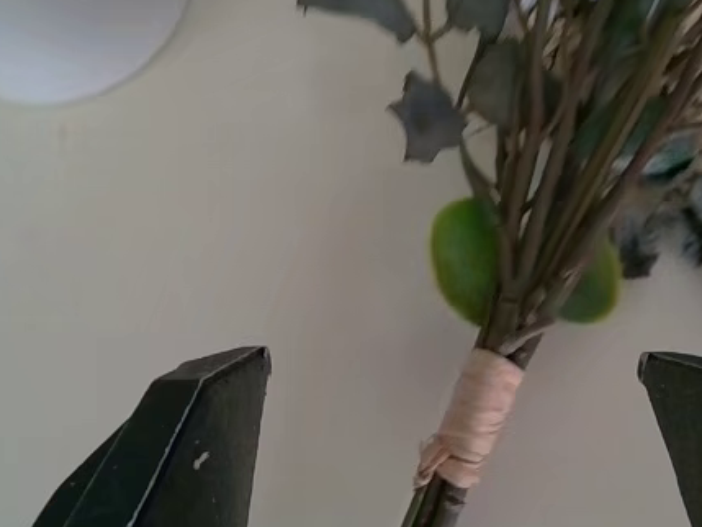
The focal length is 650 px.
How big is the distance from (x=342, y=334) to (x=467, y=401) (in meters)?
0.04

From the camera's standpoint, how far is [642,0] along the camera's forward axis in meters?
0.13

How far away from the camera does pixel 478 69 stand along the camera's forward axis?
5.36 inches

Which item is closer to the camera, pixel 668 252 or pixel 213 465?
pixel 213 465

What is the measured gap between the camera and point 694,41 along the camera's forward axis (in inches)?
5.27

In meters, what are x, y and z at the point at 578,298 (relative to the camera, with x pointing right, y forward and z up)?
(0.051, 0.142, -0.008)

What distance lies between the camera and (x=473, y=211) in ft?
0.46

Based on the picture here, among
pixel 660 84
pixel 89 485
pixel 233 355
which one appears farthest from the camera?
pixel 660 84

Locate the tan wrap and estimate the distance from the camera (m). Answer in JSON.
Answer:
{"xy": [472, 416], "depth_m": 0.127}

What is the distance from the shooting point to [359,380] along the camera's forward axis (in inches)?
6.02

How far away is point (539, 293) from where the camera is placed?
0.13 meters

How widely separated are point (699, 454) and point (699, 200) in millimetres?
92

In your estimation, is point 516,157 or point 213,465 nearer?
point 213,465

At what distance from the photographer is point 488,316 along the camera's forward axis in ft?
0.44

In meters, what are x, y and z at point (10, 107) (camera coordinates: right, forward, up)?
(-0.102, 0.206, 0.047)

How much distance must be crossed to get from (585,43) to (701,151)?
4.2cm

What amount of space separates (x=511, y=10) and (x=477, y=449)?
3.59 inches

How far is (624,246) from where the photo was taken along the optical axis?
158 millimetres
